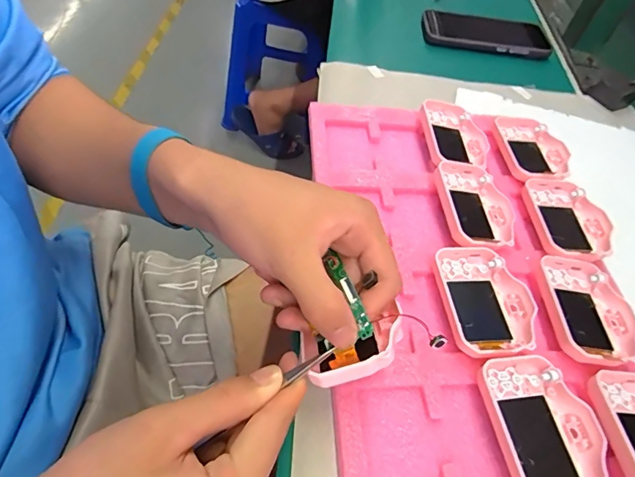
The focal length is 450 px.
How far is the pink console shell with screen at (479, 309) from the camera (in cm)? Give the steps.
Endpoints: (485, 247), (485, 357)
Physical size ≈ 7.8 cm
Size in pixels = 357 − 247 = 110 px
Distance from the camera = focal length × physical size / size in pixels = 450 × 7.8 / 110 = 31.9 cm
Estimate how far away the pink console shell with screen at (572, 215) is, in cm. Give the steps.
Endpoints: (531, 219), (609, 220)
Physical size ≈ 6.6 cm
Size in pixels = √((609 − 531)² + (220 − 219)²) = 78 px
Distance from the camera = focal length × physical size / size in pixels = 450 × 6.6 / 78 = 38.1 cm
